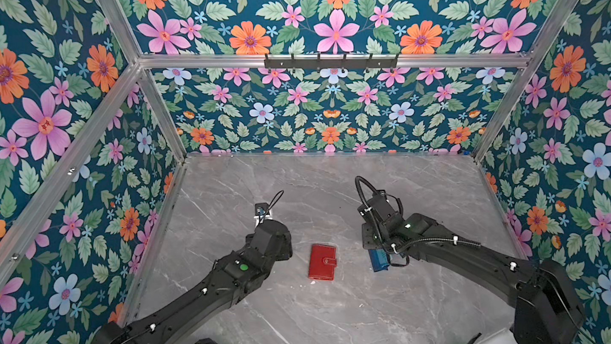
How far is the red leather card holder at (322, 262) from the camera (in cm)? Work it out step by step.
Edges: (320, 279), (324, 244)
Physical size ~ 10.6 cm
Apparent size = sqrt((324 - 320)**2 + (279 - 244)**2) = 35 px
Focal length ~ 310 px
Depth = focal length * physical size / apparent size = 310 * 10.6 / 35 = 93.9 cm
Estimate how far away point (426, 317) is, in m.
0.852
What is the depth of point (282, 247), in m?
0.762
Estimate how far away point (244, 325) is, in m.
0.846
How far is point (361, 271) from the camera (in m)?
0.932
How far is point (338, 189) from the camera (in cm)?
113.5
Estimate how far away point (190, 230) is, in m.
1.027
